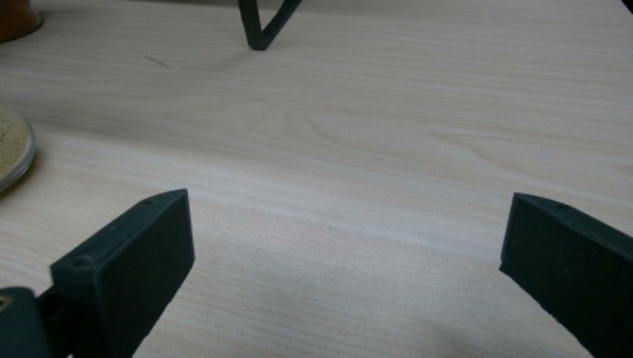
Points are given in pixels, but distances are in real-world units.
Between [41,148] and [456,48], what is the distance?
34.1cm

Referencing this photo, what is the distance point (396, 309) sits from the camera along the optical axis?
141 millimetres

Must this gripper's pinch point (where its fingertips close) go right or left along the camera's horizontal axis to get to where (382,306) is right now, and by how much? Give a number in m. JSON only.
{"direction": "right", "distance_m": 0.020}

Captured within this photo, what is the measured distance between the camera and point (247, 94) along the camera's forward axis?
26.0 centimetres

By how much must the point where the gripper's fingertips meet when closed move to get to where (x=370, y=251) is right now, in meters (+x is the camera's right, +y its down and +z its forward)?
(0.018, 0.029, 0.048)

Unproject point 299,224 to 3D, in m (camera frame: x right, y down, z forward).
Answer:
(-0.009, 0.024, 0.173)

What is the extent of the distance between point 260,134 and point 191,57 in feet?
0.471

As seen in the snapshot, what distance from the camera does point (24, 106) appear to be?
0.875 ft

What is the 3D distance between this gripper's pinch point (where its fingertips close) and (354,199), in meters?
0.072

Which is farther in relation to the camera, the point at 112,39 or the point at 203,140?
the point at 112,39

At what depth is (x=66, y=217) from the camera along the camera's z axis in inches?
7.29

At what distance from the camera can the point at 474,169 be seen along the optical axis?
193 millimetres

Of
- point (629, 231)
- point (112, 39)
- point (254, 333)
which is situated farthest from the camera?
point (112, 39)

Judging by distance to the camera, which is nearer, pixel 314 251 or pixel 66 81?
pixel 314 251

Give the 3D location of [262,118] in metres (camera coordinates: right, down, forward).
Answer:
(-0.040, -0.044, 0.238)

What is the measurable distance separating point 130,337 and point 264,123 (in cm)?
18.6

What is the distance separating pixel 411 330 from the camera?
13.4 cm

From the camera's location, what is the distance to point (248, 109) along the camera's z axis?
0.245 metres

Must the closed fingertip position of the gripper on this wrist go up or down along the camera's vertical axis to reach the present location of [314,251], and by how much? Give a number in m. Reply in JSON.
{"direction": "down", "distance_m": 0.030}

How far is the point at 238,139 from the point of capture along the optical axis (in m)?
0.223

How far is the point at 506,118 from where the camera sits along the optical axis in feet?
0.729

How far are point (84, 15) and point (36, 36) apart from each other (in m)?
0.060

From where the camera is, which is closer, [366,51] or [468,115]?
[468,115]

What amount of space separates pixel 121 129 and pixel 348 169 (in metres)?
0.172

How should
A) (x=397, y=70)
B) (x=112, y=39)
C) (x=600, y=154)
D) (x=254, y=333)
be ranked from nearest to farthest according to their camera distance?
1. (x=254, y=333)
2. (x=600, y=154)
3. (x=397, y=70)
4. (x=112, y=39)

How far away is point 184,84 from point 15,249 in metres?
0.165

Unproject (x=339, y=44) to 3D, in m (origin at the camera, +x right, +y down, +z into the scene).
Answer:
(0.022, -0.129, 0.310)
